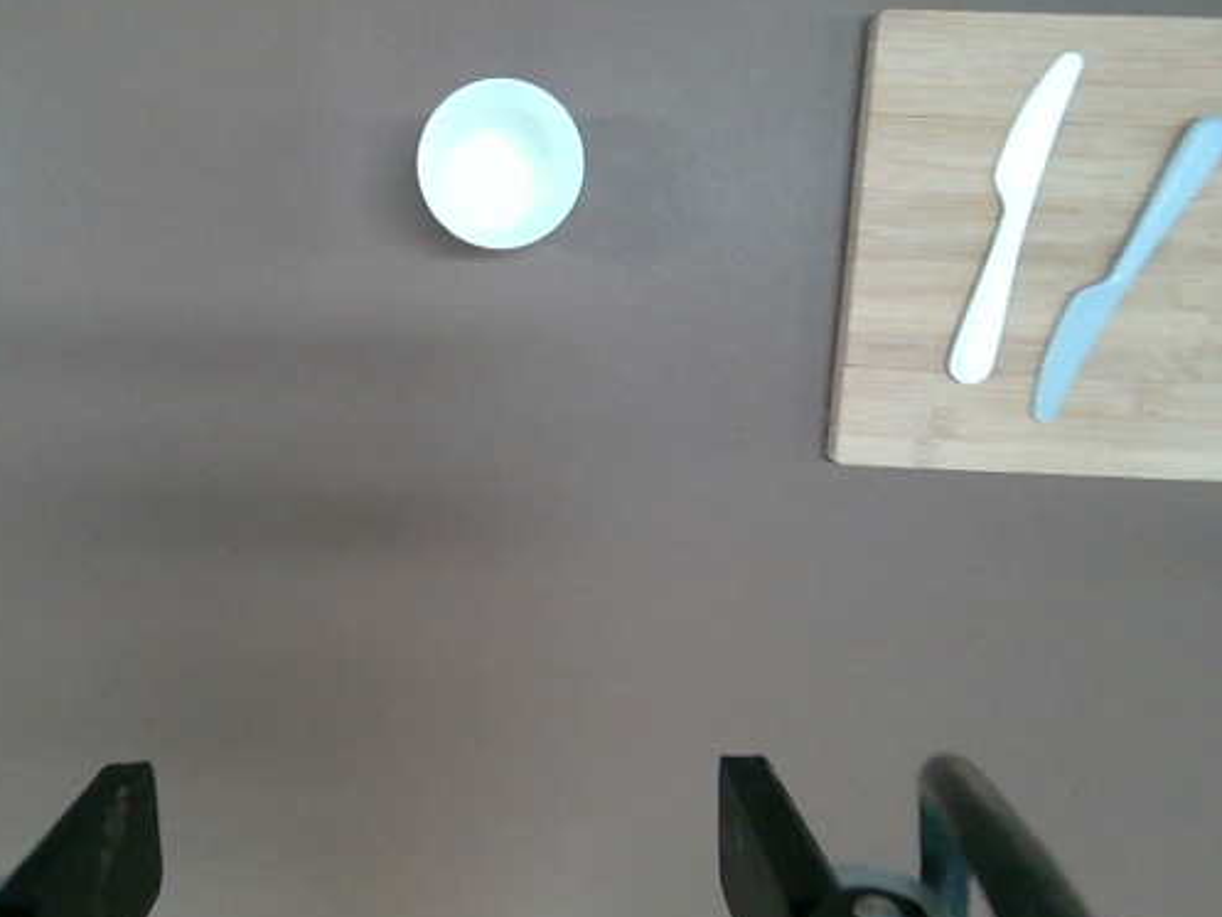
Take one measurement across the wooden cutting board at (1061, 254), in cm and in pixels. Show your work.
Real size ≈ 24.0 cm
Opposite edges: (1054, 472), (1069, 15)
Apparent size = √((1069 − 1054)² + (472 − 15)²) = 457 px
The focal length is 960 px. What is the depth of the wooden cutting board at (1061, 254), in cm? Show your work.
Distance from the camera = focal length × real size ÷ apparent size = 960 × 24.0 ÷ 457 = 50.4 cm
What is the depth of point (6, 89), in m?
0.518
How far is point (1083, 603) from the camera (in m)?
0.550
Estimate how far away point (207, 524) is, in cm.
56.0
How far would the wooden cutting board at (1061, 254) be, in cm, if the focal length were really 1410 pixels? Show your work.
Distance from the camera = focal length × real size ÷ apparent size = 1410 × 24.0 ÷ 457 = 74.0 cm
